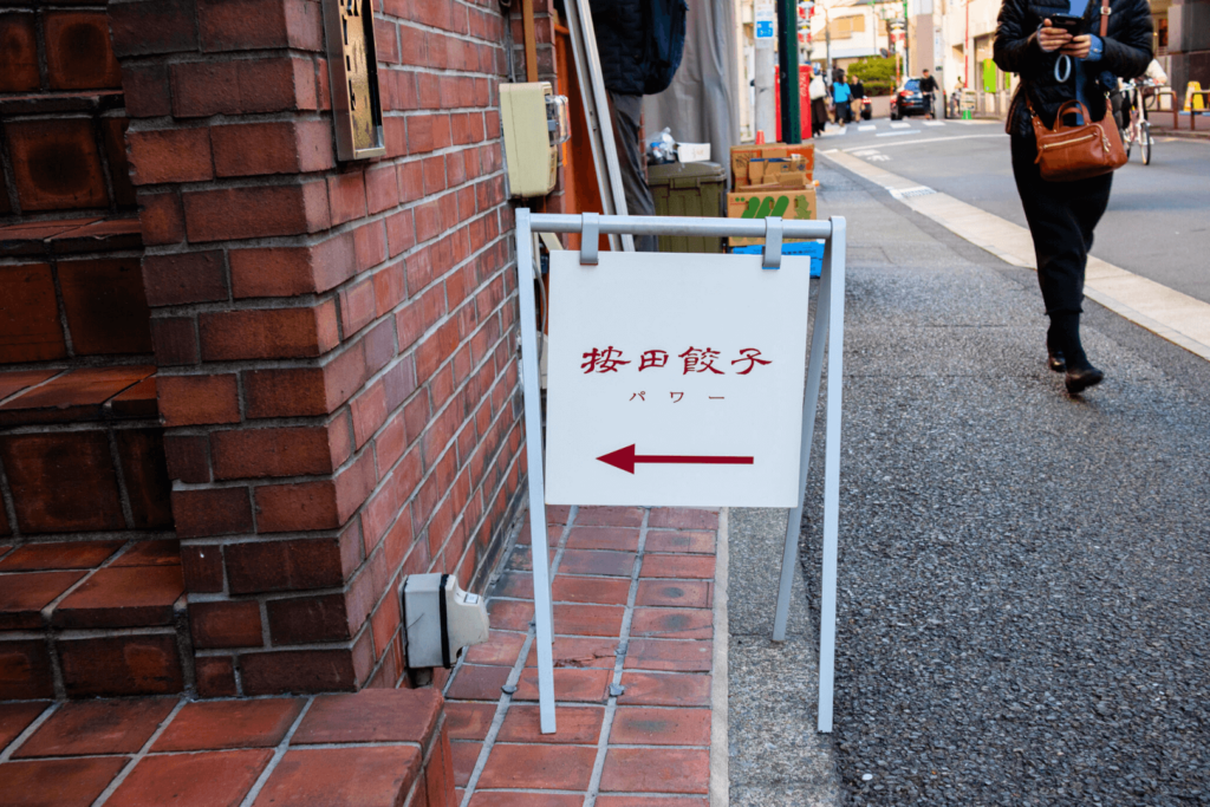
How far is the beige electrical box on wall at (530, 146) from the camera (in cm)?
342.8
